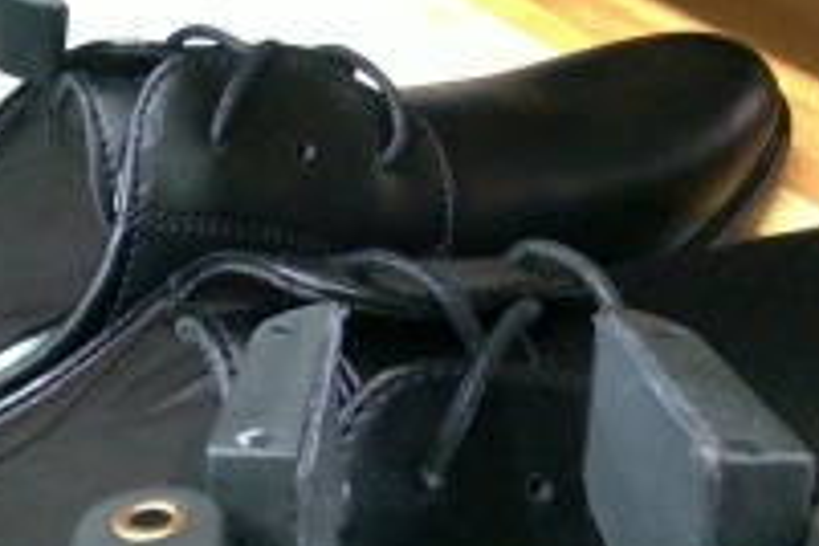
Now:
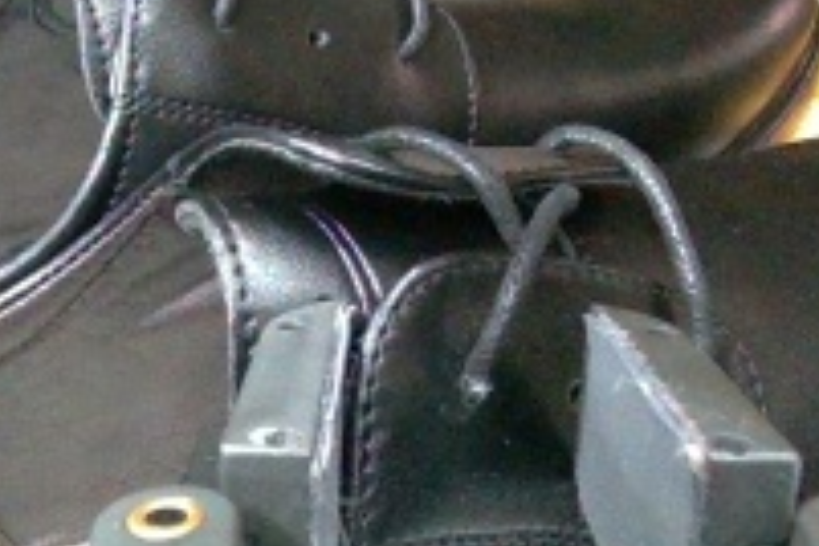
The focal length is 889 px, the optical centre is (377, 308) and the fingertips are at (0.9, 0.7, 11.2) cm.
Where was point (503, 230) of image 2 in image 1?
[467, 341]
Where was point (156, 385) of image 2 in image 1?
[155, 469]
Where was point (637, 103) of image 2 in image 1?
[604, 203]
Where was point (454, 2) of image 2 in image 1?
[433, 106]
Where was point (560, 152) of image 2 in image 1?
[523, 264]
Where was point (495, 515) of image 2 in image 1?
out of view
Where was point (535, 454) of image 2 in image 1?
[489, 543]
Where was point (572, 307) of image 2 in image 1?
[530, 410]
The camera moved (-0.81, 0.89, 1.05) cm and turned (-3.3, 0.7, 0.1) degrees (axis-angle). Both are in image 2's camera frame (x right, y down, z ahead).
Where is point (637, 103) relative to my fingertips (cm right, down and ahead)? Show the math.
In image 1: (604, 203)
Lens distortion: small
With the camera's turn undone = (604, 203) rotated by (3.3, -0.7, -0.1) degrees = (594, 151)
Parallax in y = 151 - 103 = 48 px
Pixels from centre = 151 - 308 = -157 px
Depth = (focal length * move down - pixels from centre * move ahead) / parallax = (889 * 0.89 - (-157) * 1.05) / 48 = (791.21 - (-164.85)) / 48 = 956.06 / 48 = 19.9 cm
Right of the camera = (x - centre x) * depth / focal length = (637 - 377) * 19.9 / 889 = 5.8 cm
Down from the camera = (y - centre y) * depth / focal length = (103 - 308) * 19.9 / 889 = -4.6 cm
Offset = (right, down, depth) - fingertips = (5.8, -4.6, 19.9) - (0.9, 0.7, 11.2) = (4.9, -5.3, 8.7) cm
Between the fingers? no
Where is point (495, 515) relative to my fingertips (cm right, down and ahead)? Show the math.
In image 1: out of view, so can't triangulate
Estimated depth: about 9.5 cm
Right of the camera = (x - centre x) * depth / focal length = (495 - 377) * 9.5 / 889 = 1.3 cm
Down from the camera = (y - centre y) * depth / focal length = (515 - 308) * 9.5 / 889 = 2.2 cm
Offset = (right, down, depth) - fingertips = (1.3, 2.2, 9.5) - (0.9, 0.7, 11.2) = (0.4, 1.5, -1.7) cm
Between the fingers? yes
